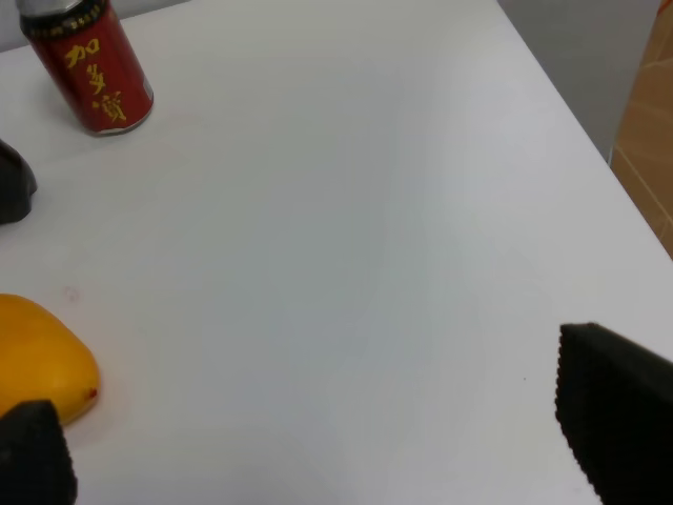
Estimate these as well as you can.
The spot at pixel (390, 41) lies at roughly 21.2 inches from the camera.
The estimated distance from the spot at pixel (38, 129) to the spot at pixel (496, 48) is 14.8 inches.
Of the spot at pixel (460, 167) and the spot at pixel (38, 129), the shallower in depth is the spot at pixel (460, 167).
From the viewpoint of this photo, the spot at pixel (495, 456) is 12.3 inches away.
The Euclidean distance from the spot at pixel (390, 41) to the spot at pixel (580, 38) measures 11.7 inches.
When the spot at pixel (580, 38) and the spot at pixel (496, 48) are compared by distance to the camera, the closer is the spot at pixel (496, 48).
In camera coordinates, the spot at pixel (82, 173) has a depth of 18.8 inches.
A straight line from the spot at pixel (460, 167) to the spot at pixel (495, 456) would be 8.0 inches long.
